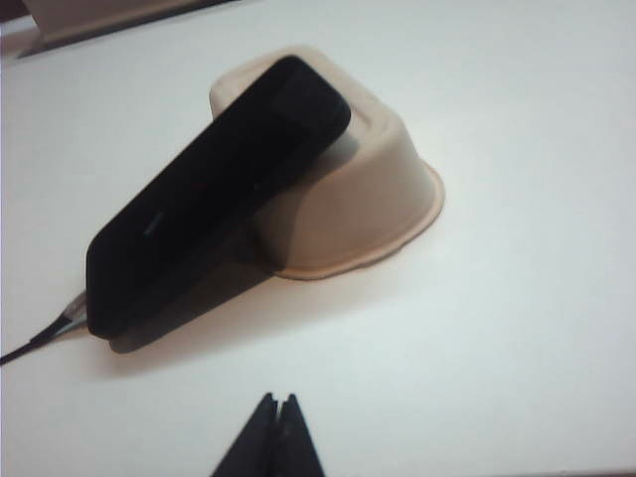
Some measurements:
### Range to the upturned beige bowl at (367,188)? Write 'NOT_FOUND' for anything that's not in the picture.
21.2 centimetres.

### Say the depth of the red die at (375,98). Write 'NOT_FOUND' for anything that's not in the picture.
NOT_FOUND

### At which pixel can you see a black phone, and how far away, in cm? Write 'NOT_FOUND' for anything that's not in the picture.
(214,219), 20.3 centimetres

